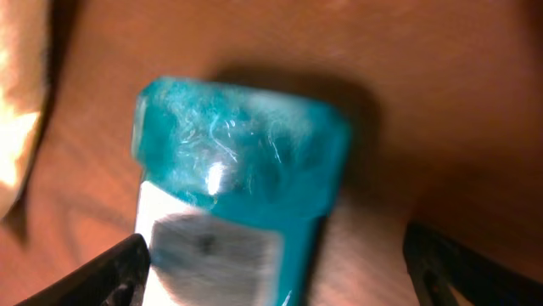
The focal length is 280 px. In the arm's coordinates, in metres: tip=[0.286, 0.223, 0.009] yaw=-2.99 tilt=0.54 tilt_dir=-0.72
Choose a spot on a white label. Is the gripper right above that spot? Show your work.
White label: pixel (212, 246)
Going straight down, the gripper lands at: (268, 253)
Offset right in the picture ~ -0.016 m
Offset up in the picture ~ 0.004 m
Picture right, in the arm's axes = (cos(yaw), sin(yaw)) = (cos(-2.99), sin(-2.99)) = (-0.989, -0.151)
Picture up, in the arm's axes = (-sin(yaw), cos(yaw)) = (0.151, -0.989)
Move = offset right * picture right + offset up * picture up = -0.016 * (-0.989, -0.151) + 0.004 * (0.151, -0.989) = (0.016, -0.002) m
Target = tip + move = (0.286, 0.223) + (0.016, -0.002) = (0.302, 0.221) m
Length of the move = sqrt(0.016**2 + (-0.002)**2) = 0.016 m
Lined up (within 0.02 m)? 0.016 < 0.02, so yes
